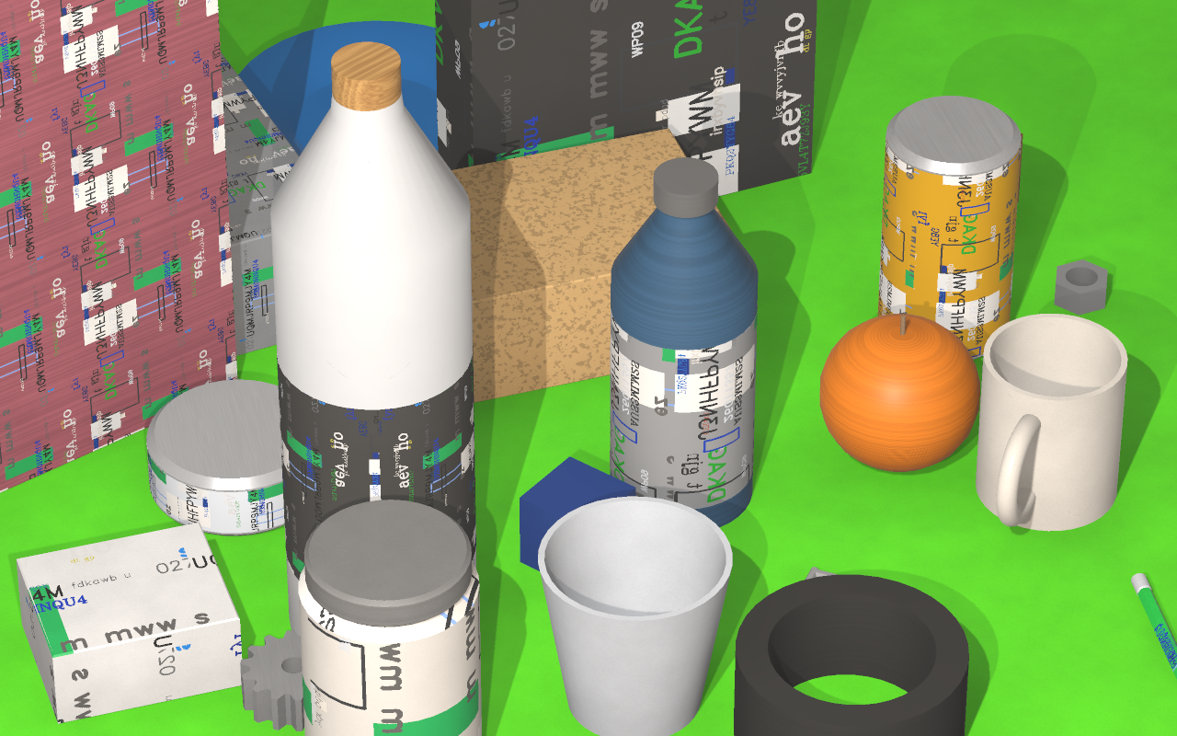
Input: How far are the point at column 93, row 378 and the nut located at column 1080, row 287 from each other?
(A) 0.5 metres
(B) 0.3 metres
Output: A
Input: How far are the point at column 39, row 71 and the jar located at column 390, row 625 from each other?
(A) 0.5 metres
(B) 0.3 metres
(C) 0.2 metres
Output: B
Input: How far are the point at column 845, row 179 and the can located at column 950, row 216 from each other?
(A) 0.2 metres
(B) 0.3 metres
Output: A
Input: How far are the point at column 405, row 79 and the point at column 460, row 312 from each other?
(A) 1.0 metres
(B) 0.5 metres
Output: B
